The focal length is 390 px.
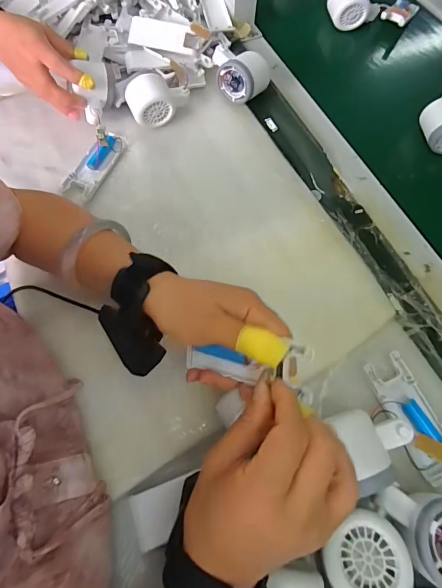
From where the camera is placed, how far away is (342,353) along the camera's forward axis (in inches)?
15.94

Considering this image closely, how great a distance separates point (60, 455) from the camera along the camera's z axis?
0.313 m

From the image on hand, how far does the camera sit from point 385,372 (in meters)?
0.401

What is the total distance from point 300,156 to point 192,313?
0.297 meters

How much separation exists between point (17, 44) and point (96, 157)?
166 millimetres

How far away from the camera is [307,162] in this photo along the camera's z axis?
1.581 ft

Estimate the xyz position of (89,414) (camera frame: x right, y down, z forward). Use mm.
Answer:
(-120, 103, 376)

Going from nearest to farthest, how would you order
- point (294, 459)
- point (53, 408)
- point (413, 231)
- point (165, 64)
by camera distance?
point (294, 459) < point (53, 408) < point (413, 231) < point (165, 64)

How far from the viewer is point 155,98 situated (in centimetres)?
44.5

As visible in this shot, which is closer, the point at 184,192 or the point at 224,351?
the point at 224,351

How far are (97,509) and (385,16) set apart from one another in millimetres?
735

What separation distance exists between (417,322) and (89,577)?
361 mm

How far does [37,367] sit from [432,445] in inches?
13.50

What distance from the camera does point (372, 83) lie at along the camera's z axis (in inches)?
25.34

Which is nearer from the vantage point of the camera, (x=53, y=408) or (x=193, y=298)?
(x=193, y=298)

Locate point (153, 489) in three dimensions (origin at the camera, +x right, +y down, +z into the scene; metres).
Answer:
(-0.058, 0.156, 0.362)

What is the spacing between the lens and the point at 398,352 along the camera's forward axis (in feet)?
1.323

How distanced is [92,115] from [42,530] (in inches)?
16.63

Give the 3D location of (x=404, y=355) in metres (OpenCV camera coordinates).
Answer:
(0.179, 0.053, 0.408)

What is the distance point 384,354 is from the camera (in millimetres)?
405

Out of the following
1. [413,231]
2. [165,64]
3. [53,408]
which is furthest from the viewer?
[165,64]

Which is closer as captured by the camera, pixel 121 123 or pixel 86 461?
pixel 86 461

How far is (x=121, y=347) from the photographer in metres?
0.348
